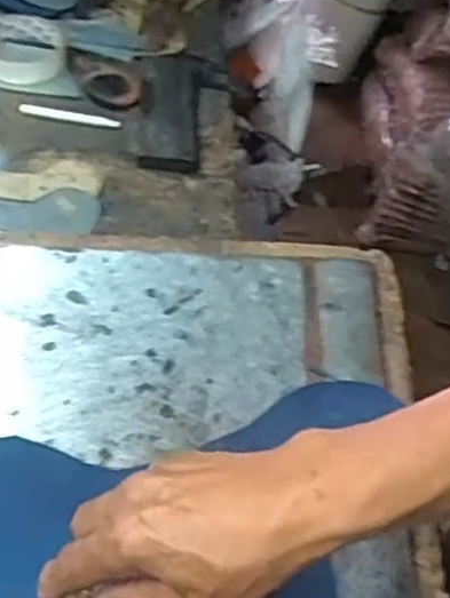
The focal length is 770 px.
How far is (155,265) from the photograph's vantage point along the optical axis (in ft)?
1.852

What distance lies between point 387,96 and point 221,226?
163.9 centimetres

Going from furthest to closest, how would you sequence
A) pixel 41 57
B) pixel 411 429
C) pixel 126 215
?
pixel 41 57 > pixel 126 215 > pixel 411 429

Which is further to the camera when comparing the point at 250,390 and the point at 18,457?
the point at 250,390

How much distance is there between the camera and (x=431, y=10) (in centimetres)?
192.6

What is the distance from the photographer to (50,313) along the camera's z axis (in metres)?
0.536

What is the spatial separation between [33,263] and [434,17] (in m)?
1.656

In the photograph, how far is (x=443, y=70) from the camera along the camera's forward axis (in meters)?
1.902

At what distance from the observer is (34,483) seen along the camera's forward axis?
0.445 meters

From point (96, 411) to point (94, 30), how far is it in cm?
50.4

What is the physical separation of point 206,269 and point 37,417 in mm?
166

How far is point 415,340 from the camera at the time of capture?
170.0cm

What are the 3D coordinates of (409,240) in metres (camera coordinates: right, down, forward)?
(0.434, -0.138, 1.833)

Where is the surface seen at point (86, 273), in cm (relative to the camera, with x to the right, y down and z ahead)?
(-10.1, -1.8, 55.6)

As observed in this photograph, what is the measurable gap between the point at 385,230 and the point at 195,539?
5.132ft

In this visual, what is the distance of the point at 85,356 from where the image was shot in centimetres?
51.8

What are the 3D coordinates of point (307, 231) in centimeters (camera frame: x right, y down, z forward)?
(20.0, -16.5, 187.8)

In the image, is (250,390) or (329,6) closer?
(250,390)

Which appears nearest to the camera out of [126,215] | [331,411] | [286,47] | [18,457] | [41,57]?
[18,457]

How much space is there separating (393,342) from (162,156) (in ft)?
0.862

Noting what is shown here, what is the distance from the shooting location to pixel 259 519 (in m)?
0.338

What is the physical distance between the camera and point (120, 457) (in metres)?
0.477

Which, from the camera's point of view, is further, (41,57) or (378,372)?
(41,57)
